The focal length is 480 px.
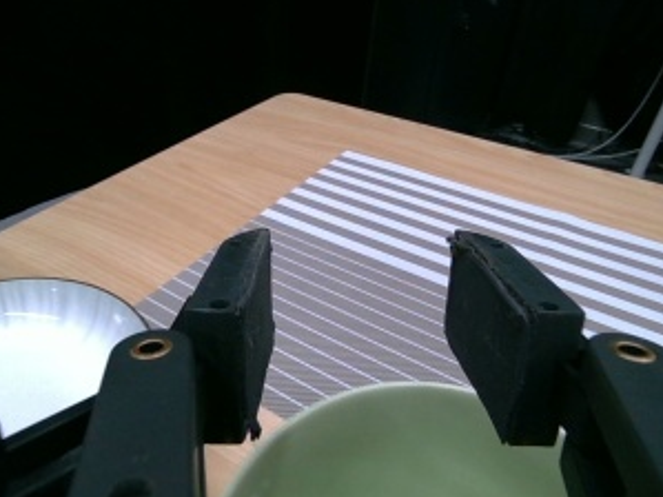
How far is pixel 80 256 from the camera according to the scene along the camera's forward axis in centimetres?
36.4

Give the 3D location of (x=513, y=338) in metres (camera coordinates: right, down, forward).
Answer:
(0.029, 0.014, 0.078)

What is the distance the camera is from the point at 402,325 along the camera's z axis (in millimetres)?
316

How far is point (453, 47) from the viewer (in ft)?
4.77

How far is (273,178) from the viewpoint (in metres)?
0.46

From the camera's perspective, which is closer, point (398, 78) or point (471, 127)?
point (398, 78)

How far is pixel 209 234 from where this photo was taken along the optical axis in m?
0.39

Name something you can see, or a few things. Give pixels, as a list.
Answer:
- striped mat (542, 262)

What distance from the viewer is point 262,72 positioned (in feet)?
4.74

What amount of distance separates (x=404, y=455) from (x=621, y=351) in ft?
0.35

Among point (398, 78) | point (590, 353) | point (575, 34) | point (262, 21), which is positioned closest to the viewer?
point (590, 353)

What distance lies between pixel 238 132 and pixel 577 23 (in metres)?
1.69

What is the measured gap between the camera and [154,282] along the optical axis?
34.3 cm

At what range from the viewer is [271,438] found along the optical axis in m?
0.13

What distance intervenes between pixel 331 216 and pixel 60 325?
224 mm

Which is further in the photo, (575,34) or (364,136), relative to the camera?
(575,34)

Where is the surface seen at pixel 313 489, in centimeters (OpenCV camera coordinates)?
(-0.6, 7.5, 14.9)

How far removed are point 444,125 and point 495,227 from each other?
4.420 ft
